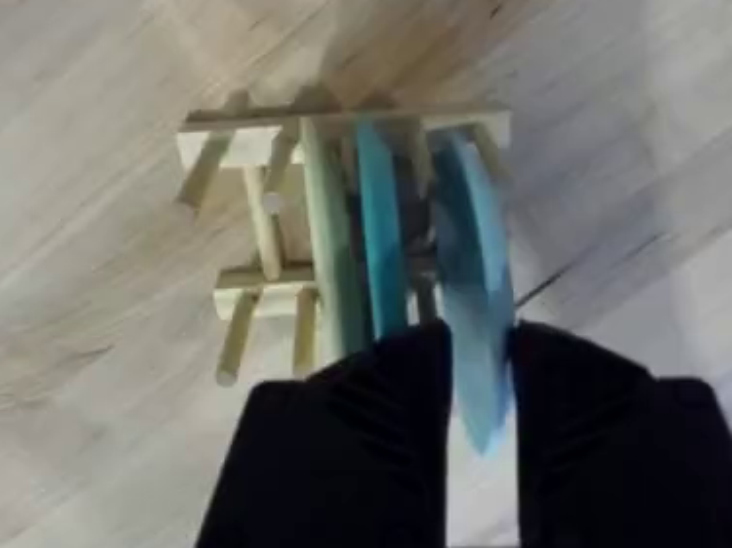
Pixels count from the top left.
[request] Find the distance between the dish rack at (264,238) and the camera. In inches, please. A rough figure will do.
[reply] 12in.
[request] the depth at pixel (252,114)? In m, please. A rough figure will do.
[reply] 0.29m.
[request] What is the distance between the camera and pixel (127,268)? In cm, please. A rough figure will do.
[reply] 32cm.
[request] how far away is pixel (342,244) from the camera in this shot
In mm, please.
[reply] 219mm.
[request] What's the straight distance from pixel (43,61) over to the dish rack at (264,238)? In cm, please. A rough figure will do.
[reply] 10cm.
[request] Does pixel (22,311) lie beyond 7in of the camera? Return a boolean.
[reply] True
